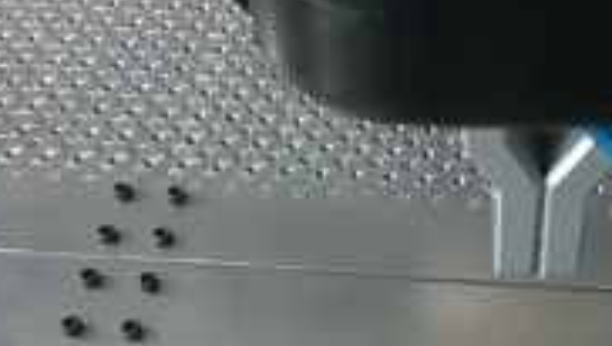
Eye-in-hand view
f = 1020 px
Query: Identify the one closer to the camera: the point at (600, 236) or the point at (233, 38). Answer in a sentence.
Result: In the depth comparison of the point at (600, 236) and the point at (233, 38), the closer one is the point at (600, 236).
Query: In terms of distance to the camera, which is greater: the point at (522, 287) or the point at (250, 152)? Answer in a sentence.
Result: Measured from the camera, the farther of the point at (522, 287) and the point at (250, 152) is the point at (250, 152).
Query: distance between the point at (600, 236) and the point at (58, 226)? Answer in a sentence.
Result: distance from the point at (600, 236) to the point at (58, 226) is roughly 29.7 centimetres
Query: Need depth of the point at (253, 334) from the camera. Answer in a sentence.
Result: The point at (253, 334) has a depth from the camera of 52.6 centimetres.
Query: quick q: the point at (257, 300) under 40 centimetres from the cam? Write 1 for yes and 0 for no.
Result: 0
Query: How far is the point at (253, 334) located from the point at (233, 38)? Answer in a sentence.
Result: The direct distance between the point at (253, 334) and the point at (233, 38) works out to 23.0 centimetres.
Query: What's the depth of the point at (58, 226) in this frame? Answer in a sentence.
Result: From the look of it, the point at (58, 226) is 58.6 centimetres from the camera.
